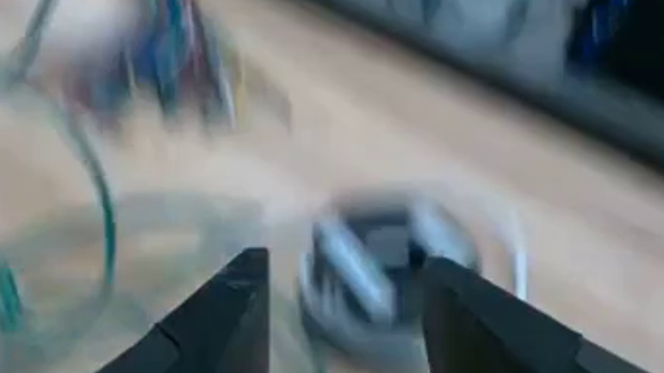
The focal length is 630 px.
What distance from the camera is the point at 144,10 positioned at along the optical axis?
1.385ft

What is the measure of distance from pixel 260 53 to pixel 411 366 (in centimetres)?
25.5

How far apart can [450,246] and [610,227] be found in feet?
0.451

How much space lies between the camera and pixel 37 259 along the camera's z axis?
0.252 metres

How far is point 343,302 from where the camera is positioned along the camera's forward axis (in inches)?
9.44

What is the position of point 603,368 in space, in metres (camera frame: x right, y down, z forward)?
(0.029, 0.019, 0.069)

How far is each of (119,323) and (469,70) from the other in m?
0.307

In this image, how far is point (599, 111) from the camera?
1.374 feet

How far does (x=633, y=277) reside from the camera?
321mm

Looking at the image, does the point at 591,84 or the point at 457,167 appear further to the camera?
the point at 591,84

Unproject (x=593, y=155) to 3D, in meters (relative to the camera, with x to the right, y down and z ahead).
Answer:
(0.165, -0.020, 0.407)

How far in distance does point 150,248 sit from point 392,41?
0.272m

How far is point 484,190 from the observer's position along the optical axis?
35.4 cm

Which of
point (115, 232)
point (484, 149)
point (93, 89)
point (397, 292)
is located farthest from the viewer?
point (484, 149)

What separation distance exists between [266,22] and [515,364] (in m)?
0.427

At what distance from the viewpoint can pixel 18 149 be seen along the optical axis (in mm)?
302

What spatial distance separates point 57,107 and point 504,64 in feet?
0.964

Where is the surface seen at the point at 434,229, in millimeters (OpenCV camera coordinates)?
(42, 18, 266)

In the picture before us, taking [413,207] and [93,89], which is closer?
[413,207]

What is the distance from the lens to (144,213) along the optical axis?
285 millimetres

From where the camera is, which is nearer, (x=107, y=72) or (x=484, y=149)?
(x=107, y=72)

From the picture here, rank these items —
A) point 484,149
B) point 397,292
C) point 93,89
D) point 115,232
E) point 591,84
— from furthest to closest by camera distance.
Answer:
point 591,84 > point 484,149 > point 93,89 > point 115,232 > point 397,292

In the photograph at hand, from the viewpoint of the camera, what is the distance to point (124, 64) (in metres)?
0.362
